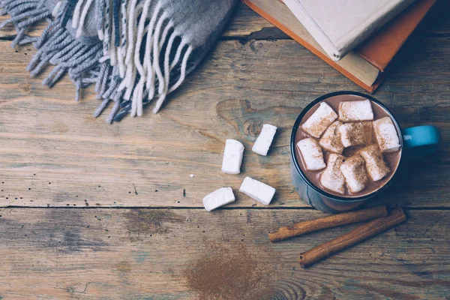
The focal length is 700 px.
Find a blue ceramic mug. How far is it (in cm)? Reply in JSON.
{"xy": [341, 204], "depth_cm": 53.3}
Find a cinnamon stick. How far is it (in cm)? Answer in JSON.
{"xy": [328, 222], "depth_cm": 56.8}
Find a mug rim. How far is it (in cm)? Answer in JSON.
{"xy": [298, 166], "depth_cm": 50.7}
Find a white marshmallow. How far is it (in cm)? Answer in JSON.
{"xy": [334, 174], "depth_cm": 49.8}
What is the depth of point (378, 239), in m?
0.574
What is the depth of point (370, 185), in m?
0.500
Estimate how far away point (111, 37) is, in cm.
56.9
